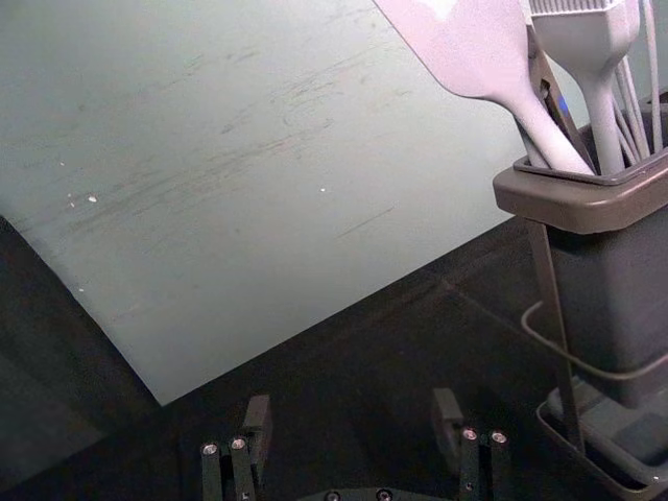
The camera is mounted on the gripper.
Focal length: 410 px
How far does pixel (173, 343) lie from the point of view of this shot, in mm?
685 mm
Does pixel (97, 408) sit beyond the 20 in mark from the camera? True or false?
true
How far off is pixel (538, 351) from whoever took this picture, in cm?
29.8 cm
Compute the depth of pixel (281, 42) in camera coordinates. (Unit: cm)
60.6 cm
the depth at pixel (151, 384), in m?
0.692 m
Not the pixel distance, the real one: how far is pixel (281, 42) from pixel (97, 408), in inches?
23.8 in
